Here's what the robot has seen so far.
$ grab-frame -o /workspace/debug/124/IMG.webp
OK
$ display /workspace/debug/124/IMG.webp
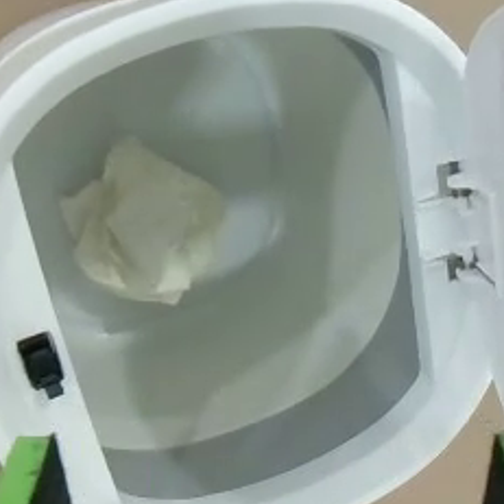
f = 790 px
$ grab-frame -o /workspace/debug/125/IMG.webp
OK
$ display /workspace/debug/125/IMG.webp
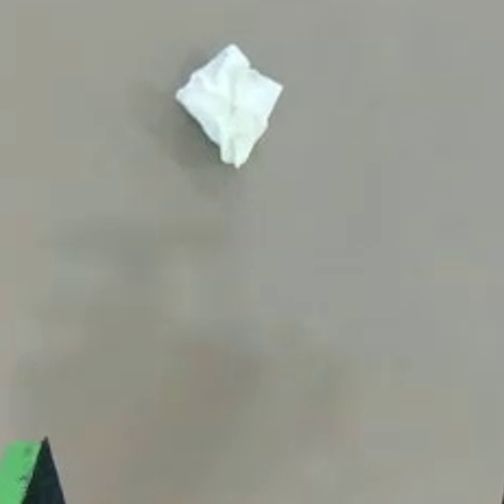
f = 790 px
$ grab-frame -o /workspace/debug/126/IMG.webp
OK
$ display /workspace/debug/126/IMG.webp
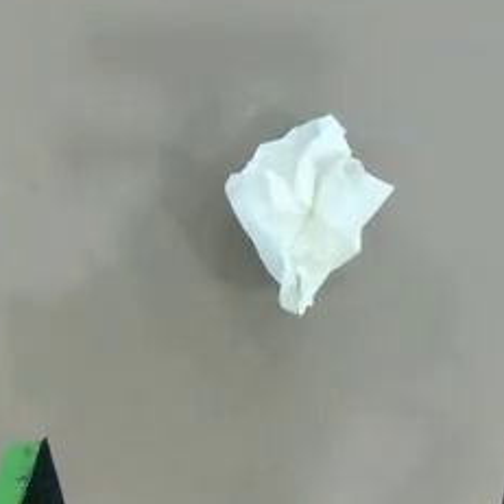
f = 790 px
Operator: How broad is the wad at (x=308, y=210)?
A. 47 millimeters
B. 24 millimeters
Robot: A
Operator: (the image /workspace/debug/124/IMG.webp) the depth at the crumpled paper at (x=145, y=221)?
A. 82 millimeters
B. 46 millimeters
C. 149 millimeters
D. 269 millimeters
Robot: D
